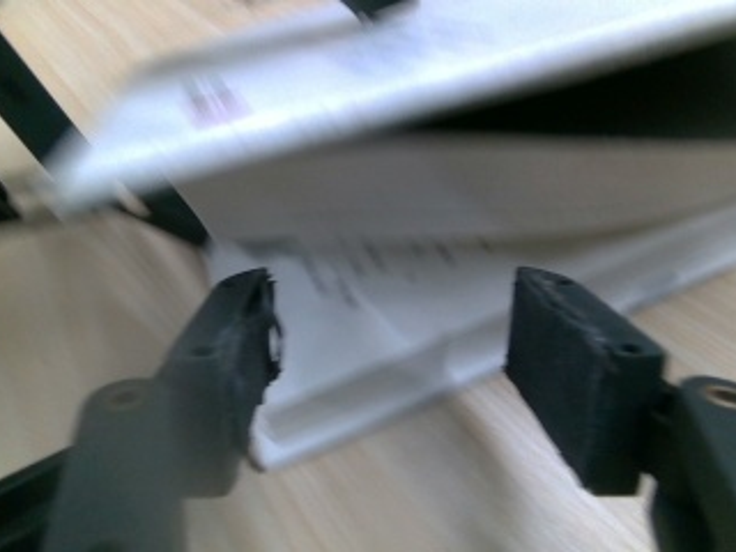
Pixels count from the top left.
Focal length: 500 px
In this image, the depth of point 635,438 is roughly 0.071 m.
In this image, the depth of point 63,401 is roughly 0.149 m.
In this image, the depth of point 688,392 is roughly 0.066 m.
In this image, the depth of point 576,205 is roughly 0.165 m.
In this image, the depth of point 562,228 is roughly 0.161 m.
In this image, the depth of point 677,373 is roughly 0.141 m.
